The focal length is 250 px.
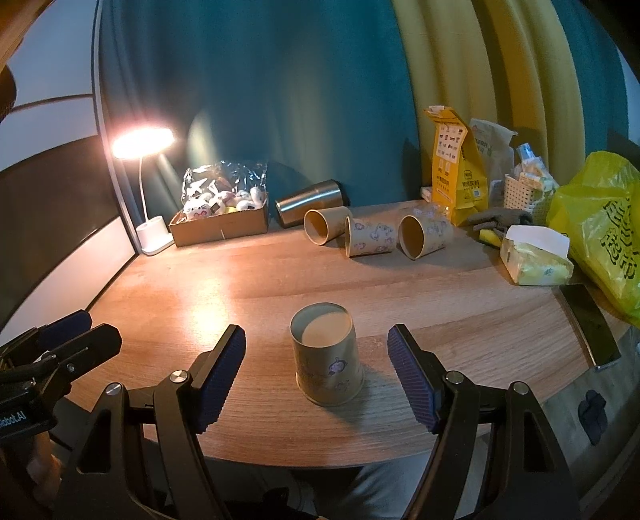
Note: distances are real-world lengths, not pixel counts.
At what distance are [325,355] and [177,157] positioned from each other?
2.102ft

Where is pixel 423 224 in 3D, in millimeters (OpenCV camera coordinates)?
(173, -62, 371)

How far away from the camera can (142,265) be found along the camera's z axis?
0.531m

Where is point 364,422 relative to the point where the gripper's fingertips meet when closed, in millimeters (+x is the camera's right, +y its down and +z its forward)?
(44, 112, 64)

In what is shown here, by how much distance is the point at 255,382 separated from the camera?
24.8cm

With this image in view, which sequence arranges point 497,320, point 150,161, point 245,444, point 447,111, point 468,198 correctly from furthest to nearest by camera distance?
1. point 150,161
2. point 468,198
3. point 447,111
4. point 497,320
5. point 245,444

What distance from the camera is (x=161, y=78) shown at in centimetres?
41.9

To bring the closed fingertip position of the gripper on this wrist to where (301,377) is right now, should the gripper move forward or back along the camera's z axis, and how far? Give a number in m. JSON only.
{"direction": "forward", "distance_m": 0.084}

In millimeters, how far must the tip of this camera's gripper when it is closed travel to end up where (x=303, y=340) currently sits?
70

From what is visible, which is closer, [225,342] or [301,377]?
[225,342]

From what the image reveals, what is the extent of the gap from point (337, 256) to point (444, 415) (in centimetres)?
39.8

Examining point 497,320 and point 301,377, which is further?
point 497,320

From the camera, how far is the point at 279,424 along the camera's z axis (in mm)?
202

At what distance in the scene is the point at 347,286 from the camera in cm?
37.5

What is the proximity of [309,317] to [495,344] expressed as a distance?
0.748 ft

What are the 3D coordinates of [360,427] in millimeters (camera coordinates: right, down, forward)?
(41, 152, 189)

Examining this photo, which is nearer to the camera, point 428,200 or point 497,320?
point 497,320

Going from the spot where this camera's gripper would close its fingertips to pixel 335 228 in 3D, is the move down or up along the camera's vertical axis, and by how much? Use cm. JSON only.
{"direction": "up", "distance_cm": 10.4}

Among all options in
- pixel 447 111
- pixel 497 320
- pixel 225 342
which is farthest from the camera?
pixel 447 111

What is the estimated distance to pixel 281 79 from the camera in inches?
19.15

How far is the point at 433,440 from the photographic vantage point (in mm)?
161

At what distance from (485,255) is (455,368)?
0.262m

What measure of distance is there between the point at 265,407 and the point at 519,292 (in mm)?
385

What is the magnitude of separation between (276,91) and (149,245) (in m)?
0.537

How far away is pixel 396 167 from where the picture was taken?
0.623m

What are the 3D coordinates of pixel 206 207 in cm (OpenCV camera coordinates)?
(-26.5, -13.3, 54.4)

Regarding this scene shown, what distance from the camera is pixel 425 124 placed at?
551mm
